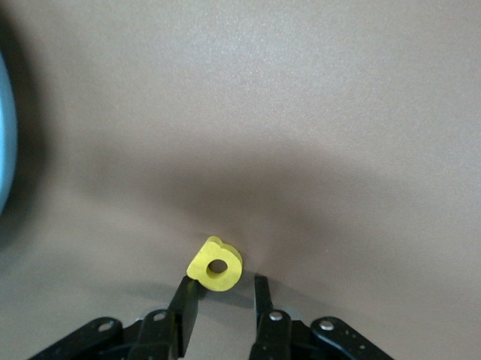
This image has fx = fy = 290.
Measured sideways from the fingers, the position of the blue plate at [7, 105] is 8.3 cm to the left.
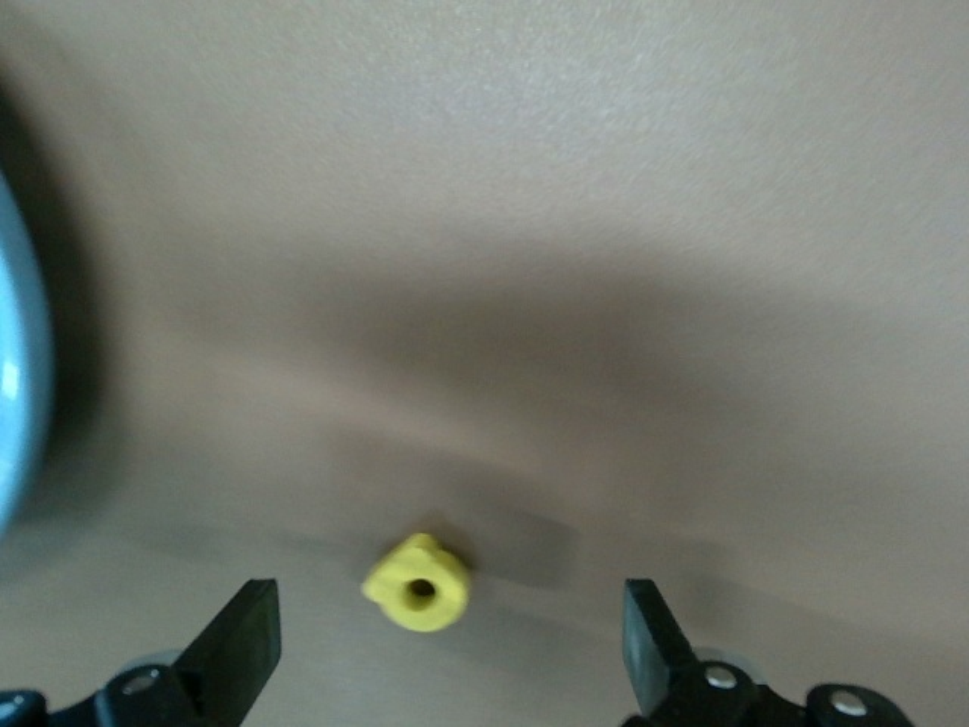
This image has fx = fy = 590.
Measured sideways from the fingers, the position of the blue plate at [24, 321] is 9.2 cm to the left.
